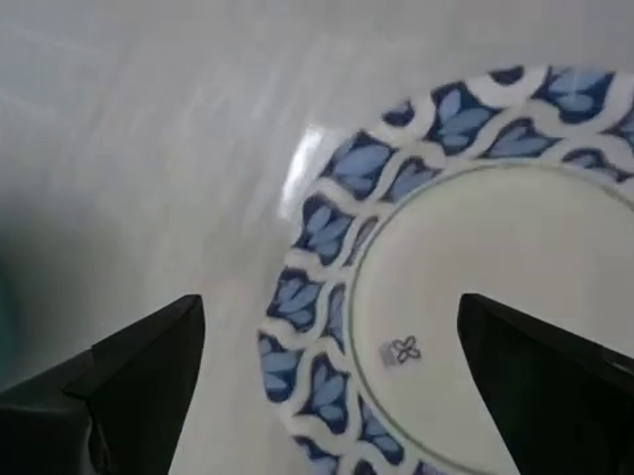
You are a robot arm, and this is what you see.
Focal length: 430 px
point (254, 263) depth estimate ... 203 mm
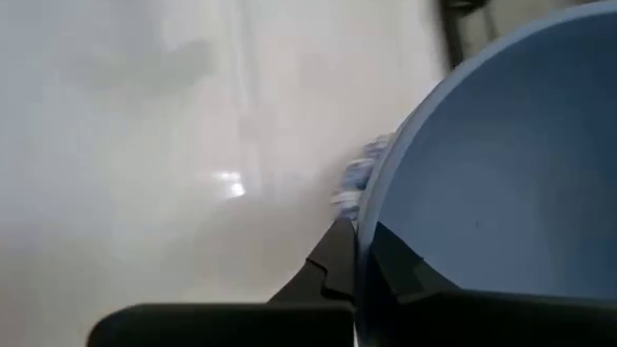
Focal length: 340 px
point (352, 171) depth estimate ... 284 mm
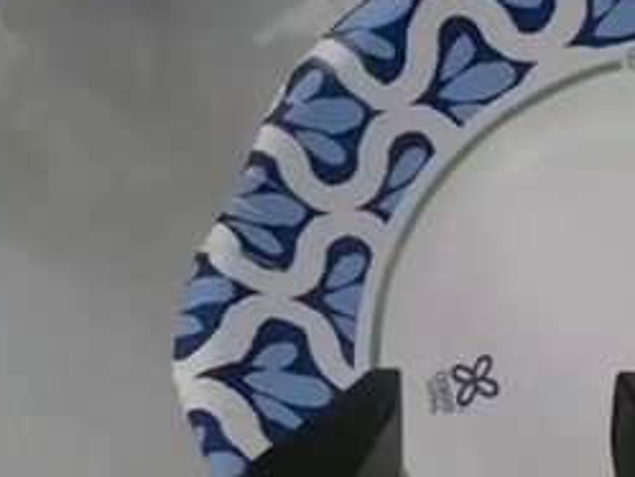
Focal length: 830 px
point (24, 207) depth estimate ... 334 mm
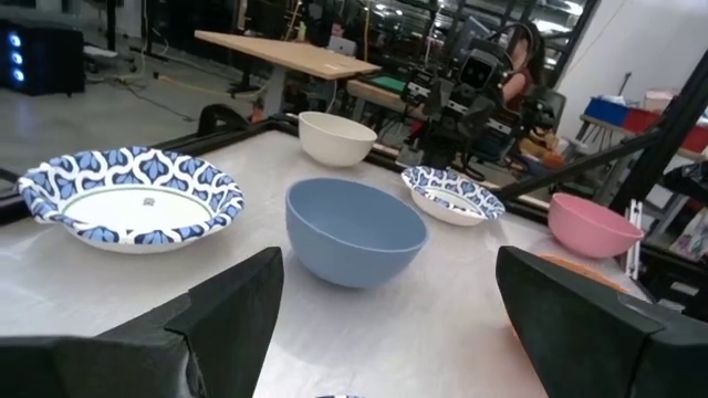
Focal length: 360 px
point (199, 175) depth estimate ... 436 mm
